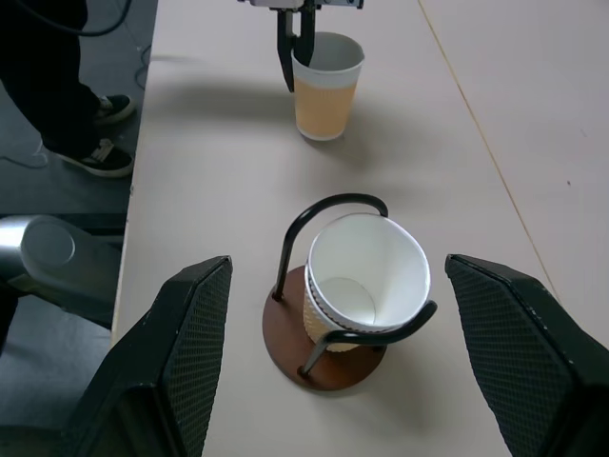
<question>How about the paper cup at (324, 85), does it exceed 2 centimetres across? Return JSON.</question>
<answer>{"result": true}</answer>
